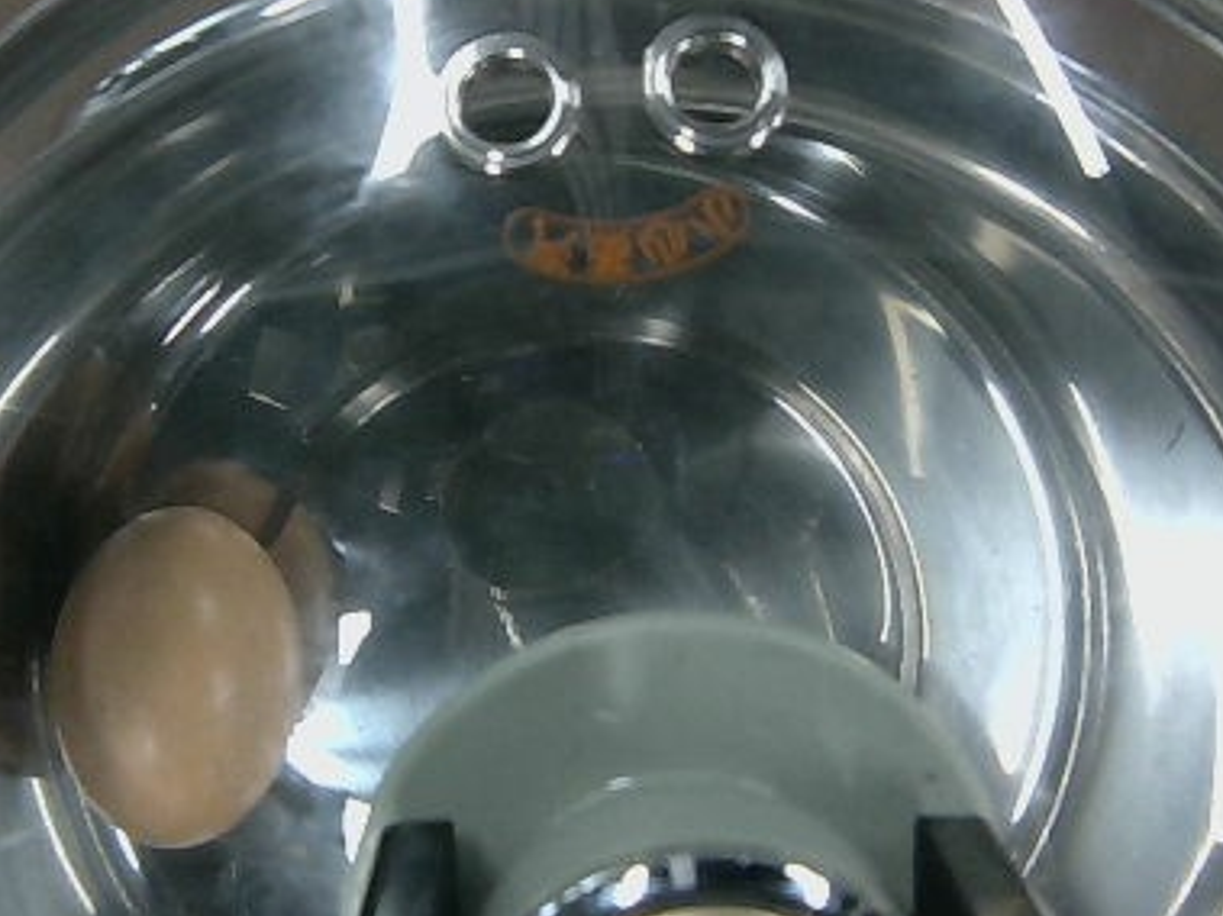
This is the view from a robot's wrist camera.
Operator: In the real world, how wide is the egg at x=172, y=659 in centimeters?
Robot: 4.2 centimetres
